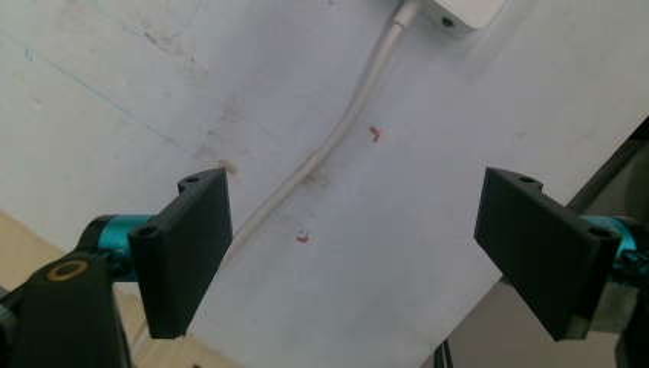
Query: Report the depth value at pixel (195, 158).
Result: 24.9 centimetres.
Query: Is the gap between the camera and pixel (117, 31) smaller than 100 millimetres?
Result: No.
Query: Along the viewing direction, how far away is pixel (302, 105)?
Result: 23.6 centimetres.
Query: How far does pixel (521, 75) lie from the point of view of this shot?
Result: 22.4 centimetres.
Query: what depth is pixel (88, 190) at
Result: 25.9 centimetres.
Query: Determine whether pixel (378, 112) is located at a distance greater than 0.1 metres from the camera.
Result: Yes.
